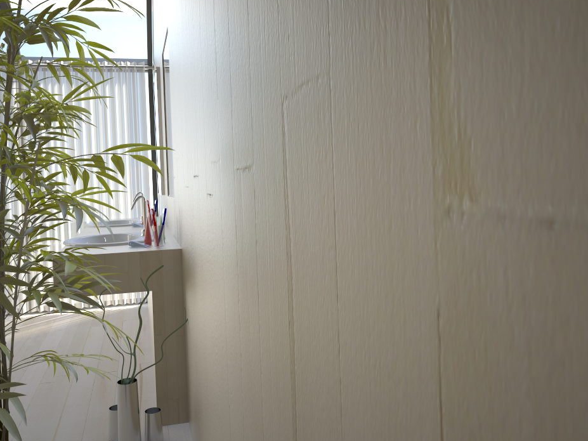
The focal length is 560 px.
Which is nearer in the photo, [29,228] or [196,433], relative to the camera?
[29,228]

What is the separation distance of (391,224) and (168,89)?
9.07 ft

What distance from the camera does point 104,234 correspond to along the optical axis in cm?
315

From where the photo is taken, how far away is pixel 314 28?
0.55 m

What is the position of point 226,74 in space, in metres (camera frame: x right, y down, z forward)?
(-0.13, -0.29, 1.08)

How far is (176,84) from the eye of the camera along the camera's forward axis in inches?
93.2

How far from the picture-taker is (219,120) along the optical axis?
1.19 meters

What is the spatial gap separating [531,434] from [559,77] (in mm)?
166

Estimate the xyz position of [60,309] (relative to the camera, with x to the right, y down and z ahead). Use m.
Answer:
(-0.48, 0.18, 1.16)

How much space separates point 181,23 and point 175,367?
4.78 ft

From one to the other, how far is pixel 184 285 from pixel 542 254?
2.22 m

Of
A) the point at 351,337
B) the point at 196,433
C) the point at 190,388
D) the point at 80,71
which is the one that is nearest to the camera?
the point at 351,337

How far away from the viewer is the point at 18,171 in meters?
1.28

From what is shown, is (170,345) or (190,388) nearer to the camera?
(190,388)

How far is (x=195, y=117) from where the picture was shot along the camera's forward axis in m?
1.66

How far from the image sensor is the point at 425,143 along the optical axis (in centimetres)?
35

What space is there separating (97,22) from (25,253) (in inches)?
572

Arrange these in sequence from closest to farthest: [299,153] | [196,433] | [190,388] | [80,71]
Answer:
[299,153], [80,71], [196,433], [190,388]

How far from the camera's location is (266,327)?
839mm

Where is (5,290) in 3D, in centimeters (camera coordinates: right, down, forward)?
(-236, 57, 459)

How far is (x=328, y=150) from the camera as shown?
0.53 meters

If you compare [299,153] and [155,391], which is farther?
[155,391]

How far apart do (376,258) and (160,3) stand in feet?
10.6
